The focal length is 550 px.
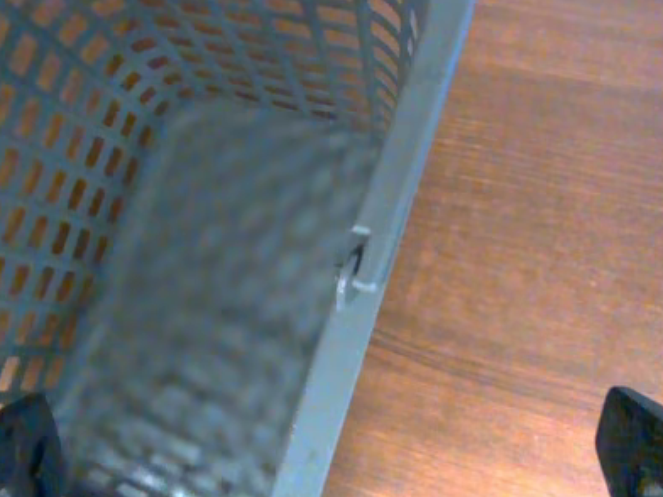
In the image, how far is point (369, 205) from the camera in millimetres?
194

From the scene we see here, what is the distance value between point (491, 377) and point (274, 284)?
0.190 meters

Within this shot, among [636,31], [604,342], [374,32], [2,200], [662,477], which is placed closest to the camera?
[662,477]

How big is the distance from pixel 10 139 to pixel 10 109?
20mm

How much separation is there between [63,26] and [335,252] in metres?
0.262

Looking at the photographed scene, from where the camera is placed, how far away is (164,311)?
47.8 centimetres

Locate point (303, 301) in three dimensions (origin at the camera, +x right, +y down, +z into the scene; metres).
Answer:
(-0.023, 0.043, 0.454)

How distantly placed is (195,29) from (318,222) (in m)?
0.178

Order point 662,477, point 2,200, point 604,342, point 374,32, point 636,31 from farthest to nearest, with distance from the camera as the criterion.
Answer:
point 636,31, point 604,342, point 2,200, point 374,32, point 662,477

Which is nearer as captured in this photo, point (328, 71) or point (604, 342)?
point (328, 71)

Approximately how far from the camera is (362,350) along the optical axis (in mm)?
195

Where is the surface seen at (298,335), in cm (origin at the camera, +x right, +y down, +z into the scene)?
(-2.7, 7.1, 45.1)

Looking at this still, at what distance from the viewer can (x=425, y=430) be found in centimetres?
44.5

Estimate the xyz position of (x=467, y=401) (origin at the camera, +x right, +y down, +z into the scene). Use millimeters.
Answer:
(109, 122, 442)

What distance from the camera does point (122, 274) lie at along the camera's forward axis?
49.2cm

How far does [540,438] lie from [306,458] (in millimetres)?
299

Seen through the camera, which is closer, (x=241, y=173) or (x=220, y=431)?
(x=220, y=431)

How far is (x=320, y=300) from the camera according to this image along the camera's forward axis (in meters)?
0.452

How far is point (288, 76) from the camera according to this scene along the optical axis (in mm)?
420

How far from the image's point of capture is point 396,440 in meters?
0.448

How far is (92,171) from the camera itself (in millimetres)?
445

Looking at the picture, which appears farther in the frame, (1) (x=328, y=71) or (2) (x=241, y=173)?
(2) (x=241, y=173)

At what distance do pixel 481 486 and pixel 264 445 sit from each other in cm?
17.1
